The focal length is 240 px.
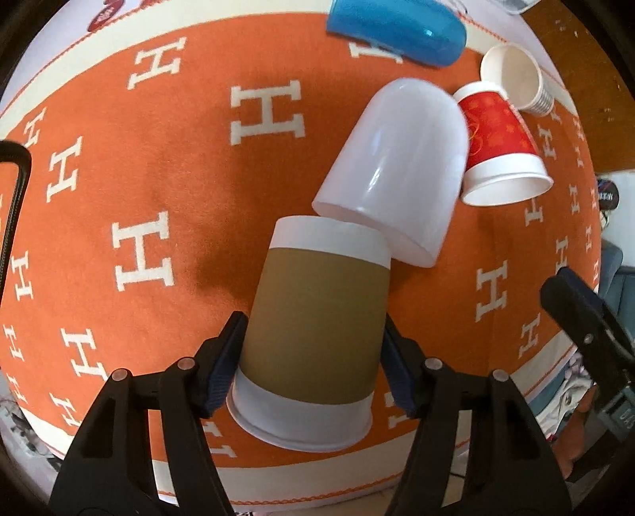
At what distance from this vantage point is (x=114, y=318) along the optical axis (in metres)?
0.13

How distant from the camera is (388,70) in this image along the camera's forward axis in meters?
0.15

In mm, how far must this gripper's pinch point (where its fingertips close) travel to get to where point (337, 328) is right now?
50

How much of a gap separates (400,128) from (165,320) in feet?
0.56

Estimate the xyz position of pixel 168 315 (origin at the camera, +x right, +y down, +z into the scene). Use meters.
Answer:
(-0.092, 0.042, 0.133)

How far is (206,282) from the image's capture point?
0.14 m

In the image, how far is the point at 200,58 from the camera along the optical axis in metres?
0.13

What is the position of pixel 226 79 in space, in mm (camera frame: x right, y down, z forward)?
(-60, -121, 134)

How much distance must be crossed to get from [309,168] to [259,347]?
106mm

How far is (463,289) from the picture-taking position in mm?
164

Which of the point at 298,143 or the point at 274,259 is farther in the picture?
the point at 298,143

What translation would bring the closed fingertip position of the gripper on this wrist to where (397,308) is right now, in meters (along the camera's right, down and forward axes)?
(0.058, 0.005, 0.025)

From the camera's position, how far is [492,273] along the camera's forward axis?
16.9 centimetres

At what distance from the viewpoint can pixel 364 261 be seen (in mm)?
90

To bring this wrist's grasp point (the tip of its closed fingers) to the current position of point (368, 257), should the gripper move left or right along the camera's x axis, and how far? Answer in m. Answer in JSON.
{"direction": "right", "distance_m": 0.022}

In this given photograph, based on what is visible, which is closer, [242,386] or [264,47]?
[242,386]

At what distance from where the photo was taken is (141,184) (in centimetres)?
12.8

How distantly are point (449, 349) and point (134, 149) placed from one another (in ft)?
0.93

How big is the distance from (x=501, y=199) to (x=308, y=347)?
0.617 ft

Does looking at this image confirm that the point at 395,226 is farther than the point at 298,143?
No

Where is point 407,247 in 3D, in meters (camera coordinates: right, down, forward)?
(0.044, -0.001, 0.105)

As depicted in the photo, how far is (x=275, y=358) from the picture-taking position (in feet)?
0.27

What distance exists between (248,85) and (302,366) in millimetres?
169

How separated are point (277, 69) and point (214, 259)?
0.14 m

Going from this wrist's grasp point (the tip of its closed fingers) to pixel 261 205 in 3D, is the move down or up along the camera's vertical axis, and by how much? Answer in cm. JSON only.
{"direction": "up", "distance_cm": 6.1}
